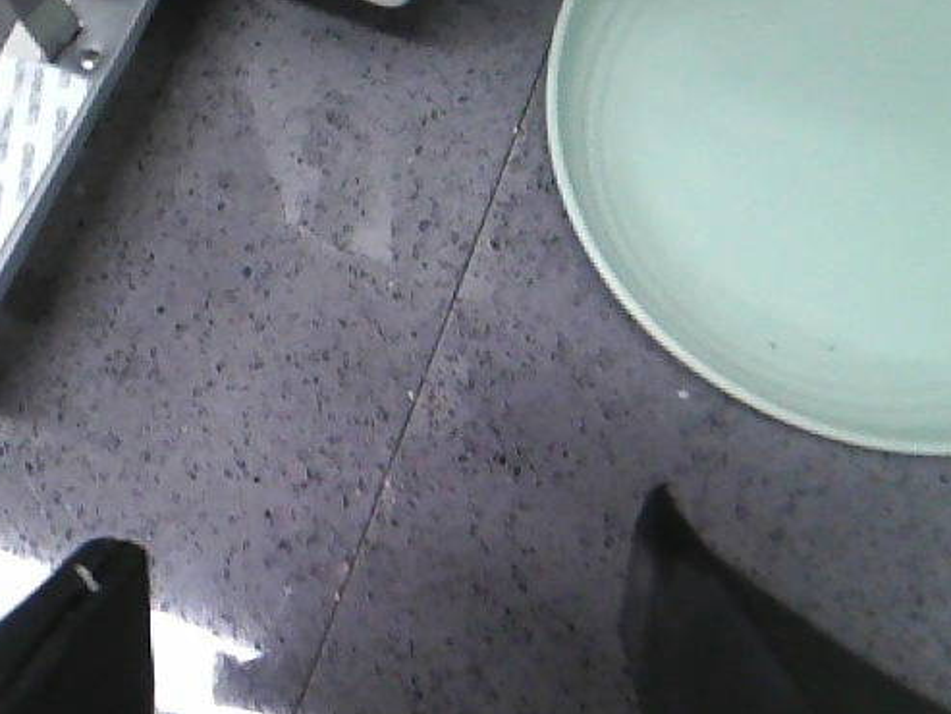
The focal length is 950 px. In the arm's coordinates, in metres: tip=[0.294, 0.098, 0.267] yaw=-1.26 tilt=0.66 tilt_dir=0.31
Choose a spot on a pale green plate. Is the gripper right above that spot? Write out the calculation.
Pale green plate: pixel (766, 105)
Going straight down, the gripper lands at: (389, 623)
Error right in the picture ≈ 0.121 m
Error up in the picture ≈ 0.151 m
Picture right, in the arm's axes = (cos(yaw), sin(yaw)) = (cos(-1.26), sin(-1.26)) = (0.306, -0.952)
Picture up, in the arm's axes = (-sin(yaw), cos(yaw)) = (0.952, 0.306)
Move = error right × picture right + error up × picture up = 0.121 × (0.306, -0.952) + 0.151 × (0.952, 0.306) = (0.181, -0.069) m
New position = tip + move = (0.294, 0.098) + (0.181, -0.069) = (0.475, 0.029) m
Distance to move = √(0.181² + (-0.069)²) = 0.194 m
Lined up (within 0.02 m)? 0.194 ≥ 0.02, so no
